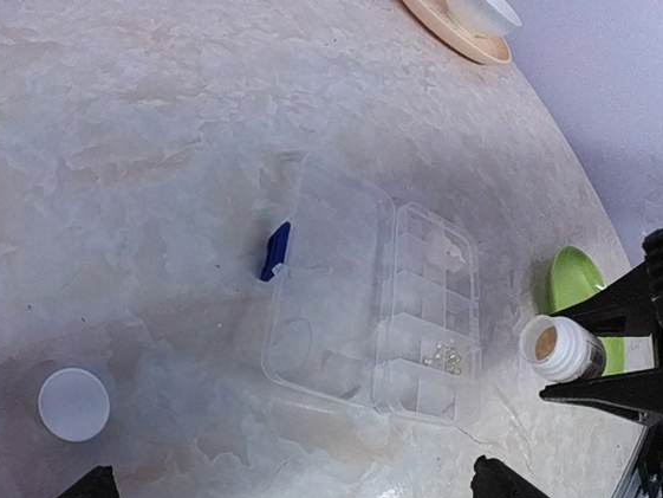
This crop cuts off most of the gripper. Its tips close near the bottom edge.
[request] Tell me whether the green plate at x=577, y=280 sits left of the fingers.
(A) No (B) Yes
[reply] (A) No
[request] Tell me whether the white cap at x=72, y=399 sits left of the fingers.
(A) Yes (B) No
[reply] (A) Yes
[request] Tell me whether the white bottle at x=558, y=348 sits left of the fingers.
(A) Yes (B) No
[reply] (B) No
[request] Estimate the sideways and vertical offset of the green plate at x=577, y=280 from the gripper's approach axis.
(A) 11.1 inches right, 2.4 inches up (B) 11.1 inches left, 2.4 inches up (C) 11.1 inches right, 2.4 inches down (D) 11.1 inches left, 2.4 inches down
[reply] (C) 11.1 inches right, 2.4 inches down
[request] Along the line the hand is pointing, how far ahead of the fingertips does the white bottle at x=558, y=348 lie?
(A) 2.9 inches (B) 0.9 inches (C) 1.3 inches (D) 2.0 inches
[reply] (A) 2.9 inches
